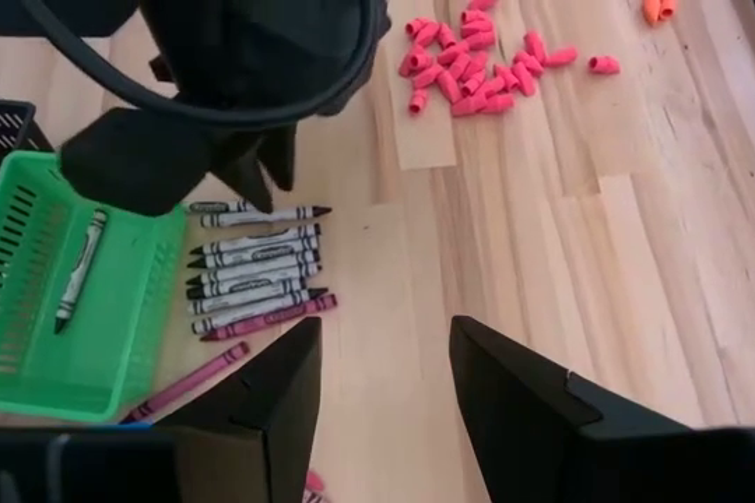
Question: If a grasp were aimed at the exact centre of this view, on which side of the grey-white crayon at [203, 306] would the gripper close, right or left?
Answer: right

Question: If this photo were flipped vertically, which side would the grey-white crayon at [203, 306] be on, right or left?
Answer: left

